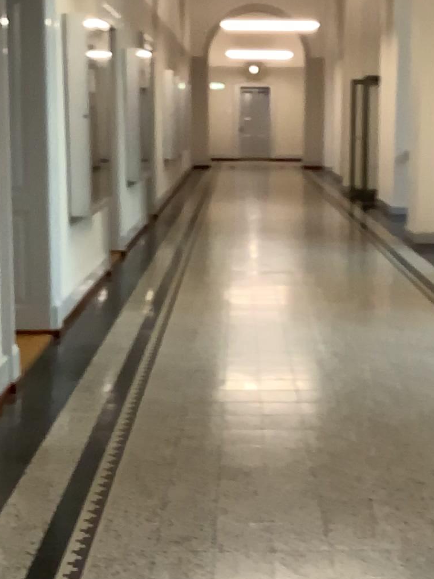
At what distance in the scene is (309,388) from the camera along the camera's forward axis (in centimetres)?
494

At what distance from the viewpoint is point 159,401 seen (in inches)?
188

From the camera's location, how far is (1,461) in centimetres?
402

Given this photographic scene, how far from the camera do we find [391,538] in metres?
3.28

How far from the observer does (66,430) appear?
172 inches

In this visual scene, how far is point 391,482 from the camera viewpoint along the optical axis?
12.3 ft

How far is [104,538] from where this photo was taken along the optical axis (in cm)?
332
